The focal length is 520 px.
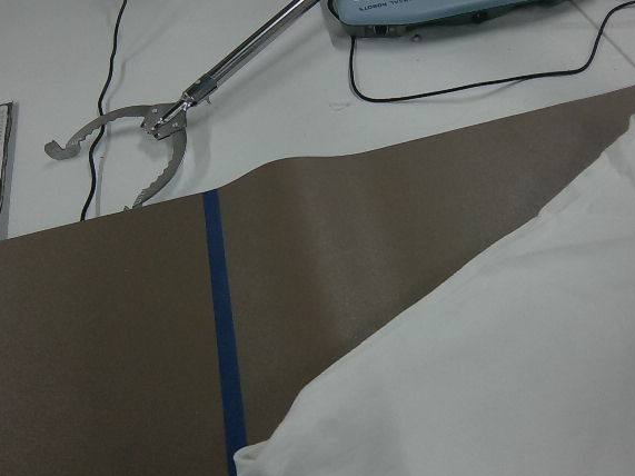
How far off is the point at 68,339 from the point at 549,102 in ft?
1.49

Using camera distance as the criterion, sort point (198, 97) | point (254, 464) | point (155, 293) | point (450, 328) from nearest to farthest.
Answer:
point (254, 464) < point (450, 328) < point (155, 293) < point (198, 97)

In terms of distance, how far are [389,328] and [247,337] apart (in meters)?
0.07

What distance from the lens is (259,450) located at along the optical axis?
0.755ft

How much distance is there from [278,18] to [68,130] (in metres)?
0.26

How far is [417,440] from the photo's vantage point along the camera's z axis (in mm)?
224

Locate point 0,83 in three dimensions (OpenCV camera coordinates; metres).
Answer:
(-0.388, -0.188, 0.631)

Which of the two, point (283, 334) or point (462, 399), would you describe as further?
point (283, 334)

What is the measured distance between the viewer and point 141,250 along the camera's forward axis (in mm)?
316

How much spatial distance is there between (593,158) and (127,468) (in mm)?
308

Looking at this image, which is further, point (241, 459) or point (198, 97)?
point (198, 97)

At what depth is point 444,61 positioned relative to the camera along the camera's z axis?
0.55 meters

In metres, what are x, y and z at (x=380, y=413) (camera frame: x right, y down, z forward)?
(0.028, 0.078, 0.230)

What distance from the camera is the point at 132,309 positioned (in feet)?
0.96

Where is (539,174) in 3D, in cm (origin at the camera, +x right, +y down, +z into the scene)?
(13.4, -3.9, 31.1)

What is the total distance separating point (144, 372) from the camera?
0.883 ft

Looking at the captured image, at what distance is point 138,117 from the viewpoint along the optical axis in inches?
21.83

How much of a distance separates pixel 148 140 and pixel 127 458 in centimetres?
36.3

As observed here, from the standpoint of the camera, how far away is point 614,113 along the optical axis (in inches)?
13.00

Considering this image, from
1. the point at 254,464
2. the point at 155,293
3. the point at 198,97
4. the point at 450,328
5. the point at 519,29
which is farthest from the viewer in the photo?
the point at 519,29

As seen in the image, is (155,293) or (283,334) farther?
(155,293)

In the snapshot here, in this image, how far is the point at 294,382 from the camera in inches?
10.03

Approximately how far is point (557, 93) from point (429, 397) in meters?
0.39
